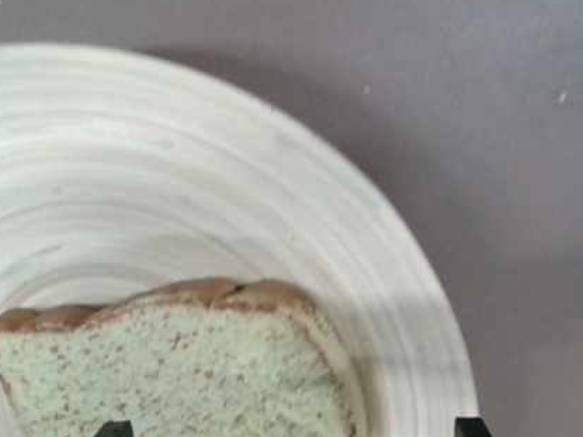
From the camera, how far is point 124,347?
212 mm

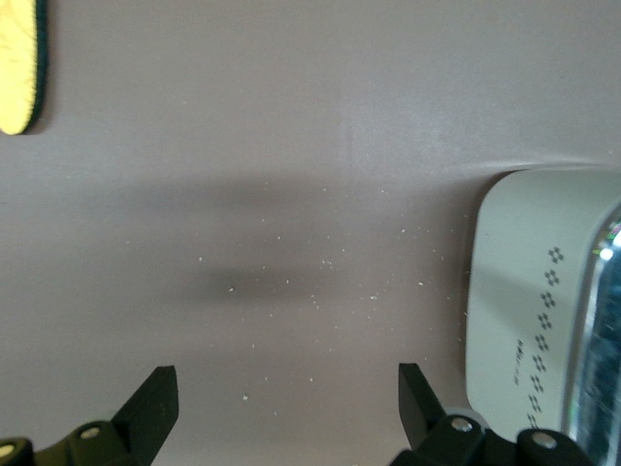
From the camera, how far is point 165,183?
365 mm

